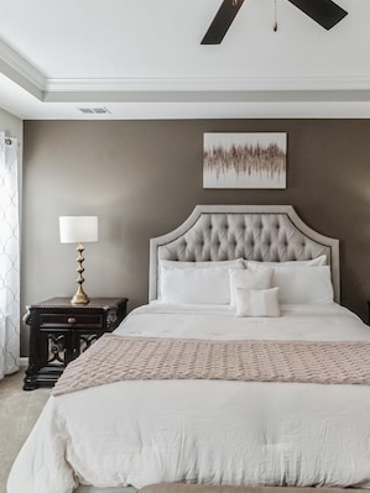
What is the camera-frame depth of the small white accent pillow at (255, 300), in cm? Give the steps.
Edges: (235, 303), (279, 303)
Actual size across the line of sight ≈ 34.6 cm
Size in pixels = 279 − 235 = 44 px
Focal length ≈ 380 px
Depth = focal length × actual size ÷ size in pixels = 380 × 34.6 ÷ 44 = 298.8 cm
